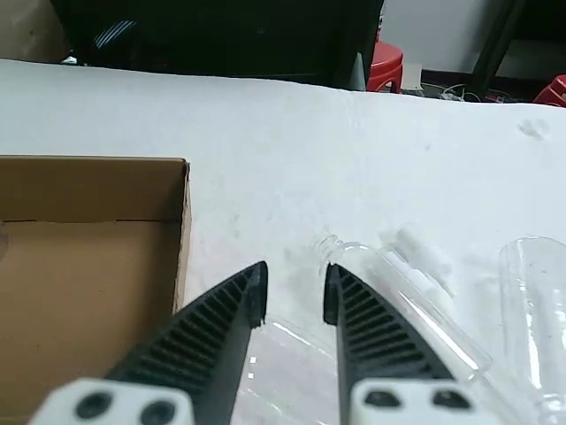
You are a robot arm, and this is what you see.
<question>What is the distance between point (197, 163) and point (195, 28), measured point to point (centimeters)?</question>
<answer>37.1</answer>
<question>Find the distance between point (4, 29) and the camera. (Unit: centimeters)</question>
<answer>104.4</answer>
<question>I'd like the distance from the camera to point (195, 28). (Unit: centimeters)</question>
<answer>60.3</answer>
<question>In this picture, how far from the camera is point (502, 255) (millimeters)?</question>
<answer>284</answer>
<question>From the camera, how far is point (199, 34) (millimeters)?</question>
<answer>610</answer>
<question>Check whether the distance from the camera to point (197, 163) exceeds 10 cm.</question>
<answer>Yes</answer>
